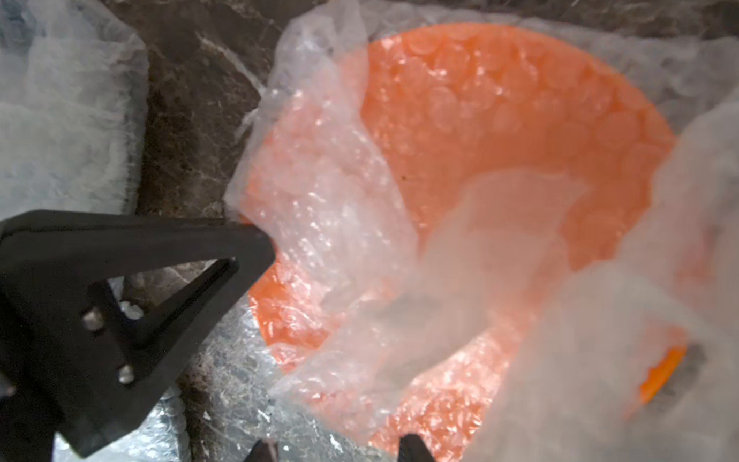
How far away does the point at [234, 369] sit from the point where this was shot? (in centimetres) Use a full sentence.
The range from the camera to the point at [234, 369] is 18.6 cm.

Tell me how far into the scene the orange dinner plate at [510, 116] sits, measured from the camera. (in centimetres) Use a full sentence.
The estimated depth of the orange dinner plate at [510, 116] from the camera is 11.6 cm.

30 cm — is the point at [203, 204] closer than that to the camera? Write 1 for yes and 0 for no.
1

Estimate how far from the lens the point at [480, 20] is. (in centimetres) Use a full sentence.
The distance from the camera to the point at [480, 20] is 13.6 cm.

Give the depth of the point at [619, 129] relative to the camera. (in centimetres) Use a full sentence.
The camera sees the point at [619, 129] at a depth of 11.4 cm.

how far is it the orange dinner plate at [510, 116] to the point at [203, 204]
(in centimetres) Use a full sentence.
A string stretched from the orange dinner plate at [510, 116] to the point at [203, 204] would measure 14.2 cm.

